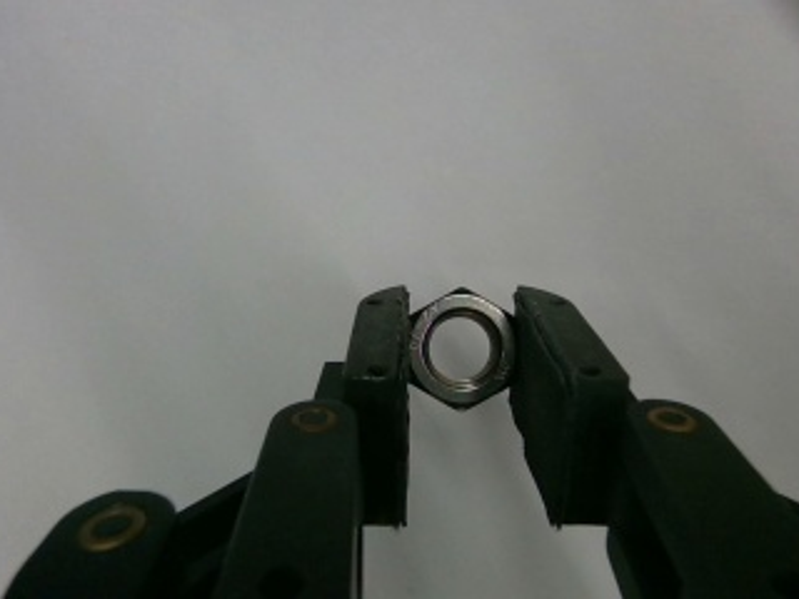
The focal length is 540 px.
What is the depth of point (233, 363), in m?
0.137
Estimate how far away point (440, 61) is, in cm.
14.9
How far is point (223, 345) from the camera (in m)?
0.138
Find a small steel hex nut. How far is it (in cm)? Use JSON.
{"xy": [458, 393], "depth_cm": 9.3}
